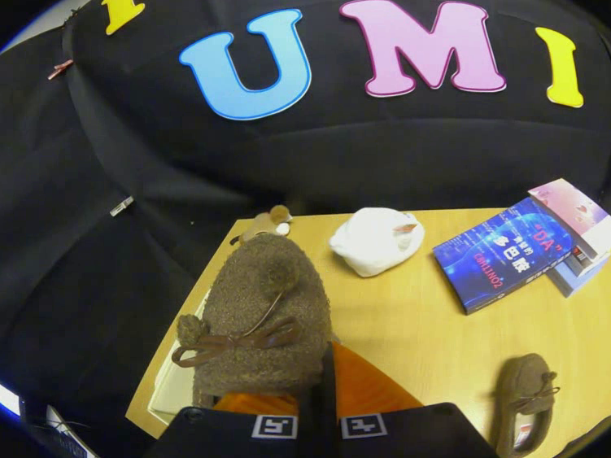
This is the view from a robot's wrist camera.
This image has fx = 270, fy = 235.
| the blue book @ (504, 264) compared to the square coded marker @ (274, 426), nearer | the square coded marker |
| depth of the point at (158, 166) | 82.8 cm |
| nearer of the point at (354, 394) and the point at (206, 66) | the point at (354, 394) |
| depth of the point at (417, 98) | 51.4 cm |
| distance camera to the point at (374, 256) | 49.0 cm |
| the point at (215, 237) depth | 103.1 cm |
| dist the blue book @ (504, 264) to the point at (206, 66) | 85.6 cm |
